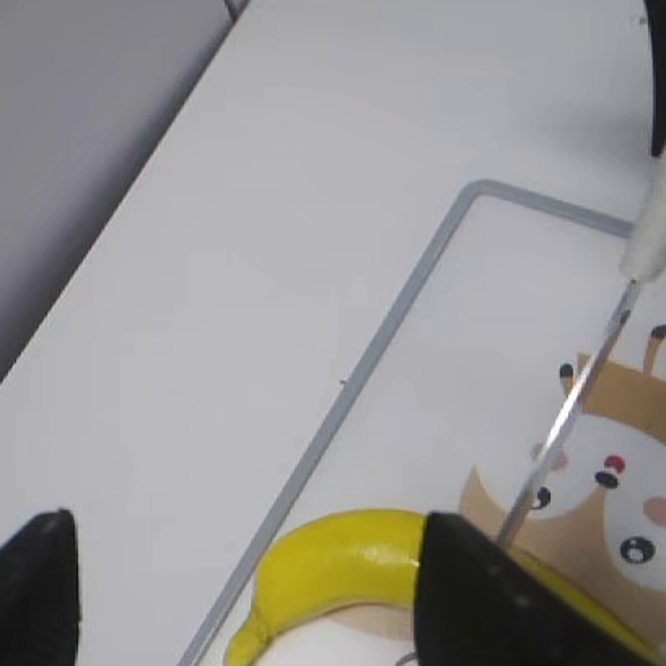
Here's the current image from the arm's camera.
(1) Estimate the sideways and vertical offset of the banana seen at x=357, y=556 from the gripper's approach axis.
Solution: 4.4 cm to the right, 9.7 cm down
